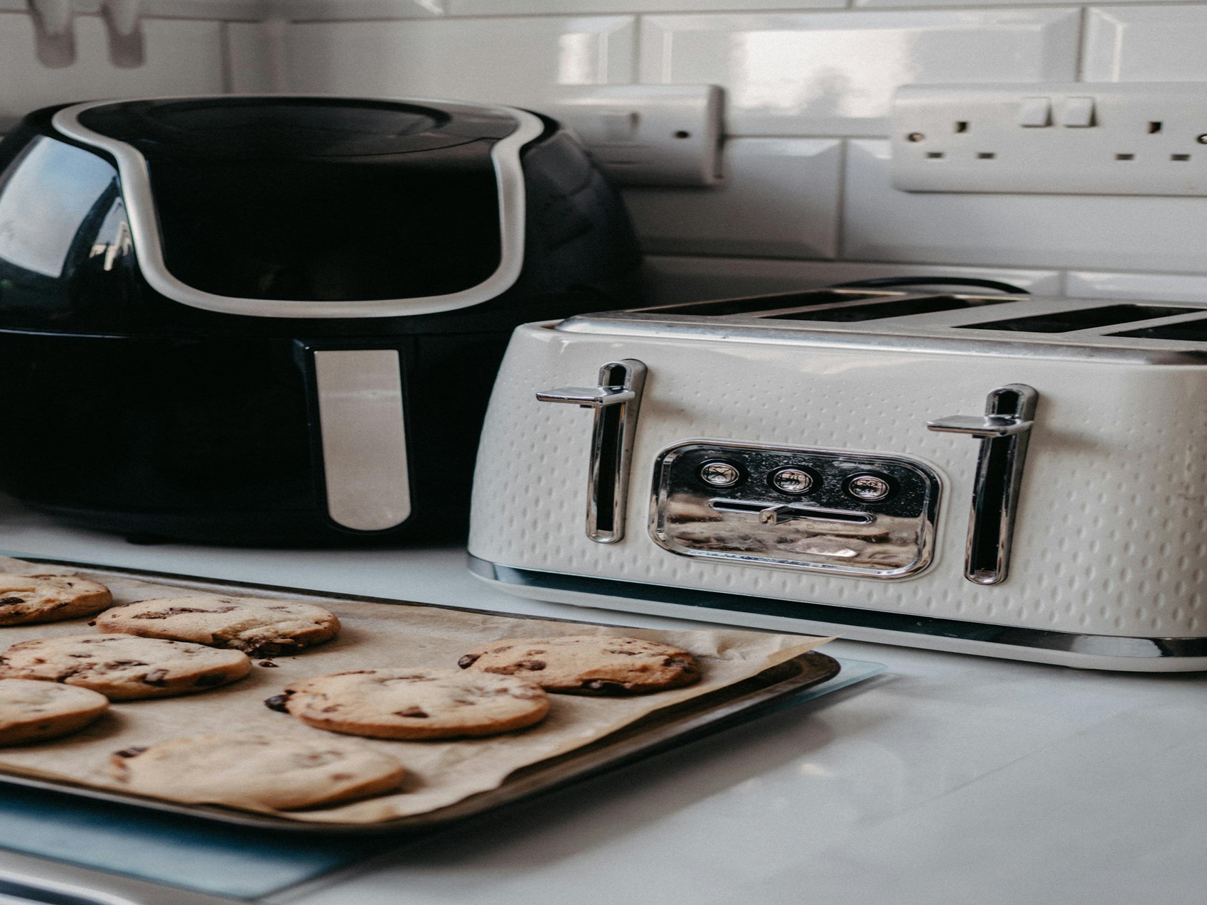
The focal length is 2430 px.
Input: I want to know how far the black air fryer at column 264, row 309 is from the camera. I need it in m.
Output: 0.960 m
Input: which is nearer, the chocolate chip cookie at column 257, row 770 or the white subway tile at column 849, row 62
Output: the chocolate chip cookie
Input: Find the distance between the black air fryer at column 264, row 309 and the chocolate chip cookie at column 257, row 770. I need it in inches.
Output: 11.9 in
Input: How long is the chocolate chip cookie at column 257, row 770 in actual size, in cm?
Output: 8.4 cm
